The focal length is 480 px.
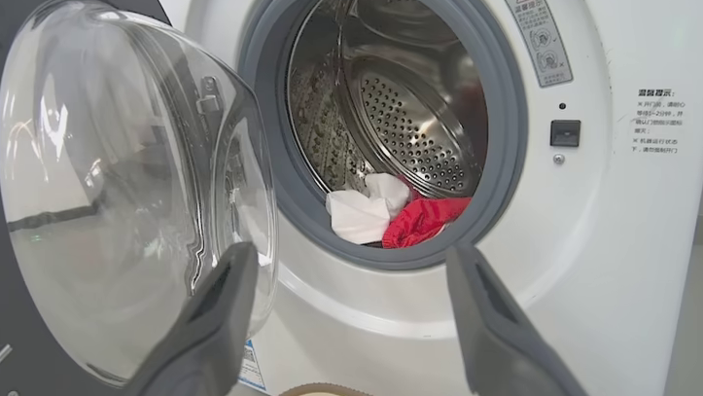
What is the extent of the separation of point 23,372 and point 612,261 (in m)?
0.389

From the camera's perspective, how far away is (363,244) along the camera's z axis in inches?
21.28

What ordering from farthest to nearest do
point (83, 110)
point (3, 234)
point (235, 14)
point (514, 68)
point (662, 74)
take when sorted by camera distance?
point (235, 14) > point (514, 68) > point (662, 74) > point (83, 110) > point (3, 234)

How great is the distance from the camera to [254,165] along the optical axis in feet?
1.320

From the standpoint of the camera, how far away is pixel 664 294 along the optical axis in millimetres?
365

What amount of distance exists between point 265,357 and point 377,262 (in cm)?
27.1

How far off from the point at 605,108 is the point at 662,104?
1.48 inches

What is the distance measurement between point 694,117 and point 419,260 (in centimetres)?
26.7

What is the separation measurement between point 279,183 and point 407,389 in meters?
0.279

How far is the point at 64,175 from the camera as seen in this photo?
24.5cm

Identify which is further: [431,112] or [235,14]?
[431,112]

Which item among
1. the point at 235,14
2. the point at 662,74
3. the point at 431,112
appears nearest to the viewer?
the point at 662,74

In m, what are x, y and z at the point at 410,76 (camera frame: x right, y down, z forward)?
(0.099, -0.202, 0.786)

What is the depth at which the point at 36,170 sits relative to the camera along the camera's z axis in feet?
0.762

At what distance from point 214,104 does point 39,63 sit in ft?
0.403

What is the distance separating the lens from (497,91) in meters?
0.380

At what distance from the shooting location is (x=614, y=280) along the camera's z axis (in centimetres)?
38.1

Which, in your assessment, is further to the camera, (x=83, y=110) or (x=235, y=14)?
(x=235, y=14)

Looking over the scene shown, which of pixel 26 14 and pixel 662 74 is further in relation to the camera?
pixel 662 74

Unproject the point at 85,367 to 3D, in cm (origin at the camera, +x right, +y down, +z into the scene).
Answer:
(-14.6, 9.3, 25.9)

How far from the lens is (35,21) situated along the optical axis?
25.0cm

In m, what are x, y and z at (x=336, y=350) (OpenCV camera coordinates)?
(-0.017, 0.187, 0.596)

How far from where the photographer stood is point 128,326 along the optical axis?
285mm
